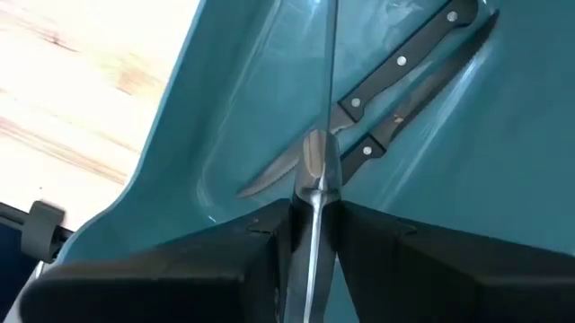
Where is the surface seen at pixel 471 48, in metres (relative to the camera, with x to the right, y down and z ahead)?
(0.124, -0.078, 0.196)

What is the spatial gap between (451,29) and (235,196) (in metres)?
0.199

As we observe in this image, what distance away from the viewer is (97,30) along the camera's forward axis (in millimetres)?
213

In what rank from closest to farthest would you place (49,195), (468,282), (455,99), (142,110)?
(468,282) → (455,99) → (142,110) → (49,195)

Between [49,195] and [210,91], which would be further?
[49,195]

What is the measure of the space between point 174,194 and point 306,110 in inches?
4.53

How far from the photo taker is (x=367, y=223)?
0.076m

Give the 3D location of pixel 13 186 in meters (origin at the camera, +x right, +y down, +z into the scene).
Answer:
(-0.242, 0.021, 0.256)

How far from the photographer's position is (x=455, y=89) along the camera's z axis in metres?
0.206

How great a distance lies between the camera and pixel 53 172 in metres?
0.250

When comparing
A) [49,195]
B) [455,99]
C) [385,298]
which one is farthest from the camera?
[49,195]

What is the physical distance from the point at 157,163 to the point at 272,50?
0.110 m

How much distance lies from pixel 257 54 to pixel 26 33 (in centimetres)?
17.4

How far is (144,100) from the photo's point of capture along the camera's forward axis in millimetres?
227

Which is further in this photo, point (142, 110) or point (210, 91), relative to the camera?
point (142, 110)

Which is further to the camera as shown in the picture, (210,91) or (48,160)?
(48,160)

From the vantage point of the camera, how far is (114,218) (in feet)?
0.519

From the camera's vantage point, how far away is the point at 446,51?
0.199 meters

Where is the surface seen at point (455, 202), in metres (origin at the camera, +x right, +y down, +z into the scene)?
(0.101, 0.024, 0.176)

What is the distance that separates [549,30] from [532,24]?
0.046 feet

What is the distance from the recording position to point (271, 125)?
22.3cm

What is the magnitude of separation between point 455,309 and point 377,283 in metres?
0.028

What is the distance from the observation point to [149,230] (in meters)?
0.185
